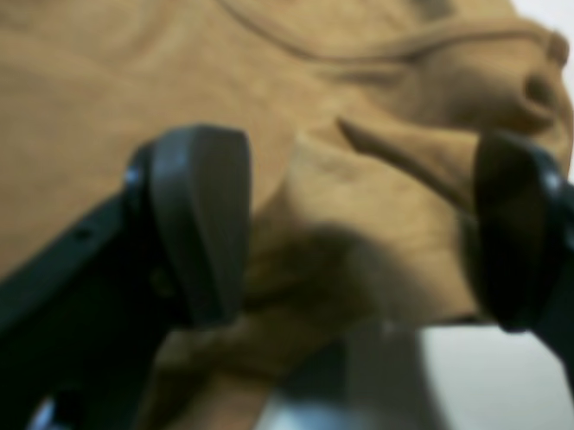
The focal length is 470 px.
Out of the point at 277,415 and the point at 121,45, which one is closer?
the point at 277,415

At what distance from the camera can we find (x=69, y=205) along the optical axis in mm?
157

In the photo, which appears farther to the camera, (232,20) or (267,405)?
(232,20)

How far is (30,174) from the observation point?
17.3cm

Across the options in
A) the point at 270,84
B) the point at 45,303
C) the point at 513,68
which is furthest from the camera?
the point at 270,84

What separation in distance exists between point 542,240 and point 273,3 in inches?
6.18

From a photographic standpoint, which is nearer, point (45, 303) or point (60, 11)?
point (45, 303)

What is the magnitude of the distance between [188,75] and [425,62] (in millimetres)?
92

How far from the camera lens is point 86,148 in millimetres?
177

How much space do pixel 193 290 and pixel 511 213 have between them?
0.199 ft

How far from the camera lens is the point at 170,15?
196 mm

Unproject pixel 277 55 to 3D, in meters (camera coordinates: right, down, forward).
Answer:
(-0.003, -0.062, 0.184)

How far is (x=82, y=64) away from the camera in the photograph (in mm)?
192

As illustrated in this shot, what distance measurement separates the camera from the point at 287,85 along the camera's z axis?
18.0 centimetres

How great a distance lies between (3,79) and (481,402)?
0.201 metres

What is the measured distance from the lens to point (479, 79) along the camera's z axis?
0.130m

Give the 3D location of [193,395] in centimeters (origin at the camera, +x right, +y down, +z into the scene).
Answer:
(-2.3, 4.7, 12.9)

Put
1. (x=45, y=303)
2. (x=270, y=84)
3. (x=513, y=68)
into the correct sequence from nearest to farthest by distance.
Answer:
(x=45, y=303) → (x=513, y=68) → (x=270, y=84)

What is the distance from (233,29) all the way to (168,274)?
0.131 metres

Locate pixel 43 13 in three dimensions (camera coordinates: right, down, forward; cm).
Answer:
(-9.5, -8.0, 20.2)

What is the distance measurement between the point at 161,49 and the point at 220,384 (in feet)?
0.422

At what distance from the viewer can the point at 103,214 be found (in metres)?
0.088

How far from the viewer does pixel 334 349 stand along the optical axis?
0.471 ft
